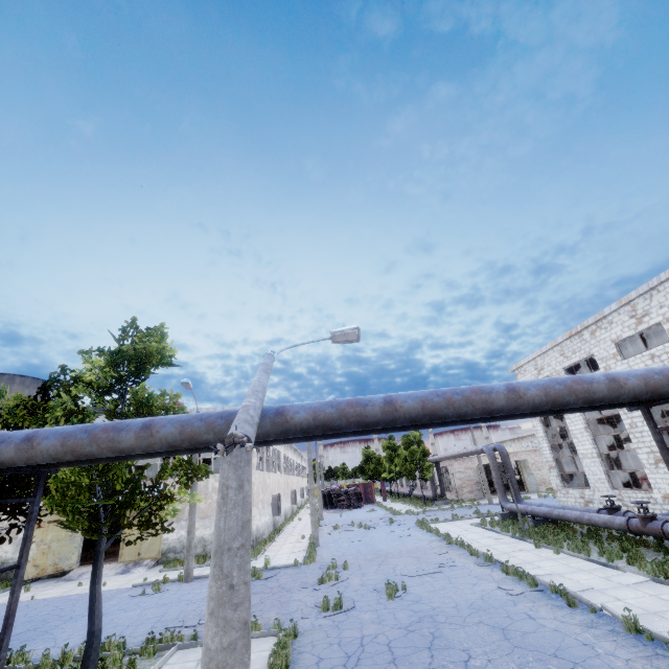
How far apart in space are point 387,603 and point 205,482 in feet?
58.7

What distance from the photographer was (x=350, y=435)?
21.8ft

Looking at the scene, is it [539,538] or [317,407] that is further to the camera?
[539,538]

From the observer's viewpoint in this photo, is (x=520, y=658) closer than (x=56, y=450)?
No

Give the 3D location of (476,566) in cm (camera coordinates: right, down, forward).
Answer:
(619, 1011, 1461)

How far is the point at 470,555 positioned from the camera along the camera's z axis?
53.3 ft

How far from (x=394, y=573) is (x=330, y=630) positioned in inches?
236

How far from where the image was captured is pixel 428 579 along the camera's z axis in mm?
13531

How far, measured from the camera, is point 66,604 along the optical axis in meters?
15.9

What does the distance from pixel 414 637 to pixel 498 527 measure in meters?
16.6

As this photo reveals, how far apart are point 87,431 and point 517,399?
24.0 ft

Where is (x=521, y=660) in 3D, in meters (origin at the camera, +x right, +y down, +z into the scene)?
(4.13, 7.21, 7.40)

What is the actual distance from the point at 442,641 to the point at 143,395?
11.0 metres

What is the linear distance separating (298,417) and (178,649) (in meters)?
9.68

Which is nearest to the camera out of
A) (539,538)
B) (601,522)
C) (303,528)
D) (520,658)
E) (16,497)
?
(520,658)

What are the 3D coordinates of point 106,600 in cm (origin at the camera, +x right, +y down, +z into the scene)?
(-1080, 1258, 1581)

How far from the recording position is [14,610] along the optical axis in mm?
5582

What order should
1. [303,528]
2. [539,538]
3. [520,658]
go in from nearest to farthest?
[520,658], [539,538], [303,528]

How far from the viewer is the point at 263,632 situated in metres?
10.0

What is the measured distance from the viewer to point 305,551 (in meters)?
21.2

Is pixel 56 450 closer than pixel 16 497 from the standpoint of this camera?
Yes

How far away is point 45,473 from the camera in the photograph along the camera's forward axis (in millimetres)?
6445

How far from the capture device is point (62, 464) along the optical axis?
20.6ft
